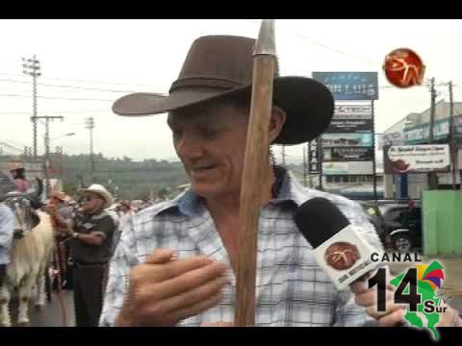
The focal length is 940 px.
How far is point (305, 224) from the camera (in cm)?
148.2
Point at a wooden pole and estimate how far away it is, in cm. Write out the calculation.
Position in the image: (254, 172)
Edge pixels: (243, 325), (269, 19)
Apparent span = √((269 − 243)² + (325 − 19)²) = 307 px
Actual span ≈ 40.5 cm
Depth = focal length × actual span / apparent span = 940 × 40.5 / 307 = 124.0 cm
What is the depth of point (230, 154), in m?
1.577
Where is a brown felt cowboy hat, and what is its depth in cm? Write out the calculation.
Position in the image: (232, 80)
Edge pixels: (118, 99), (332, 103)
Apparent span = √((332 − 118)² + (103 − 99)²) = 214 px
Actual span ≈ 37.2 cm
Depth = focal length × actual span / apparent span = 940 × 37.2 / 214 = 163.4 cm
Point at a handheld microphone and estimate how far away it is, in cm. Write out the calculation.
Position in the image: (335, 241)
Edge pixels: (305, 202), (361, 276)
Apparent span = √((361 − 305)² + (276 − 202)²) = 93 px
Actual span ≈ 13.7 cm
Depth = focal length × actual span / apparent span = 940 × 13.7 / 93 = 138.5 cm
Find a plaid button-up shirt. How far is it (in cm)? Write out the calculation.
Position in the image: (275, 260)
Edge pixels: (119, 245), (379, 247)
Apparent span = √((379 − 119)² + (247 − 245)²) = 260 px
Actual span ≈ 44.8 cm
Depth = focal length × actual span / apparent span = 940 × 44.8 / 260 = 162.0 cm
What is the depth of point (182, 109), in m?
1.564
